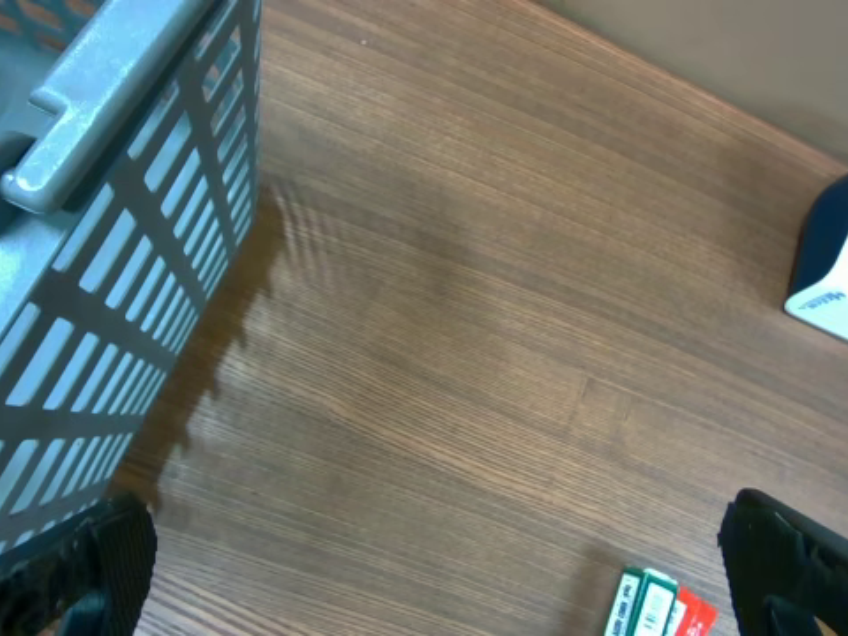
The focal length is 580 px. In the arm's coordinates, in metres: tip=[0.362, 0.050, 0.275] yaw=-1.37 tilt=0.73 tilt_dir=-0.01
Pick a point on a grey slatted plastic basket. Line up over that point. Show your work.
Grey slatted plastic basket: pixel (34, 414)
Where the gripper would land: (355, 480)
Offset right in the image ≈ -0.106 m
Offset up in the image ≈ 0.024 m
Image right, in the arm's axes = (cos(yaw), sin(yaw)) = (cos(-1.37), sin(-1.37)) = (0.199, -0.980)
Image up, in the arm's axes = (-sin(yaw), cos(yaw)) = (0.980, 0.199)
Move = offset right · image right + offset up · image up = -0.106 · (0.199, -0.980) + 0.024 · (0.980, 0.199) = (0.002, 0.109) m
Target = tip + move = (0.362, 0.050) + (0.002, 0.109) = (0.364, 0.159) m
Length of the move = √(0.002² + 0.109²) = 0.109 m
Already lined up (within 0.02 m)? 0.109 ≥ 0.02, so no
